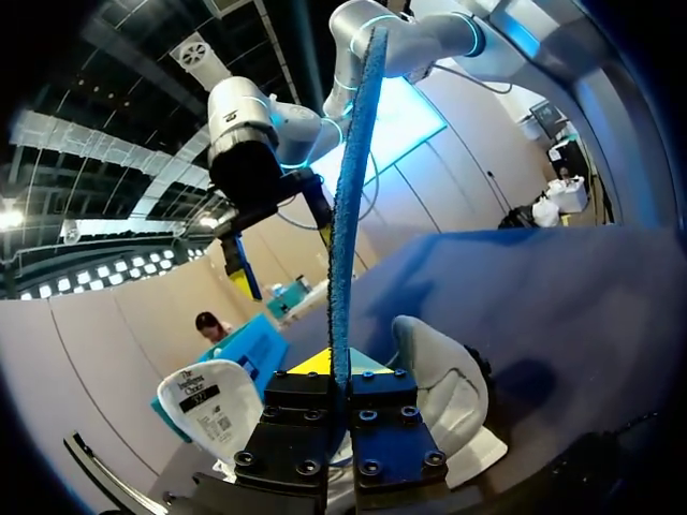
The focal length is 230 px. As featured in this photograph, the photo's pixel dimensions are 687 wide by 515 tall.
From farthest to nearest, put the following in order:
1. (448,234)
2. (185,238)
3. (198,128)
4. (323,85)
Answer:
(185,238), (323,85), (198,128), (448,234)

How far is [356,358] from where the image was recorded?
3.87 inches

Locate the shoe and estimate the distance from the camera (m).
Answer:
[446, 387], 0.093 m

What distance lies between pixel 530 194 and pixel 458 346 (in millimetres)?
2824

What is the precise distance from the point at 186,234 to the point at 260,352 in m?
7.74

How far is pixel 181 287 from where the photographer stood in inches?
82.38

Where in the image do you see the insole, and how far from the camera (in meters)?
(349, 215), 0.065 meters

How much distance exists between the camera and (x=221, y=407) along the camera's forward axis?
128mm

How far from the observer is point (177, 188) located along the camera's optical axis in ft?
15.58

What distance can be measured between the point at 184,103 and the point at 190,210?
3.45 meters

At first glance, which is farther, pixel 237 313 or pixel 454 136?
pixel 237 313

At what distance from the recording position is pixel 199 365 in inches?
5.02

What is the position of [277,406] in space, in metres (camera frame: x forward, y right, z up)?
(0.070, -0.024, -0.054)

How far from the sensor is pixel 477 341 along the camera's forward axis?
0.21m

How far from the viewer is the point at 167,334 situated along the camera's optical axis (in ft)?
5.40

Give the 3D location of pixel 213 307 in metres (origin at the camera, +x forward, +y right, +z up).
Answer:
(2.341, -1.517, -0.528)

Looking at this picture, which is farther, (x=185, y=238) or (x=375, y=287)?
(x=185, y=238)

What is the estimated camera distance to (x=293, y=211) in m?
2.18

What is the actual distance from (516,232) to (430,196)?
1870mm
